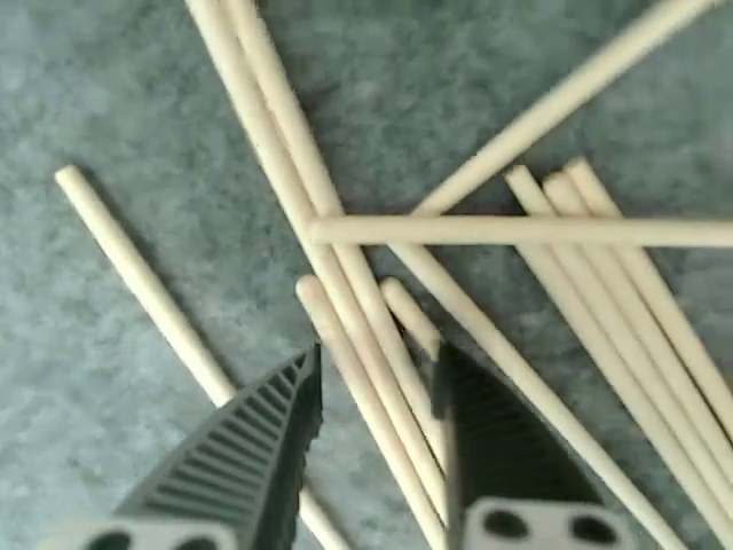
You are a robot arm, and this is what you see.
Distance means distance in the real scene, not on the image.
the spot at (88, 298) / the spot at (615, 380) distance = 13 centimeters
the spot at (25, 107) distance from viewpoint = 10 centimeters
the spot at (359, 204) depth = 11 centimeters
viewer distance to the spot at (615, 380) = 13 centimeters
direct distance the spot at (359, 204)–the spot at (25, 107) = 7 centimeters
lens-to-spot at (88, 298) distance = 12 centimeters
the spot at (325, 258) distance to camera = 11 centimeters
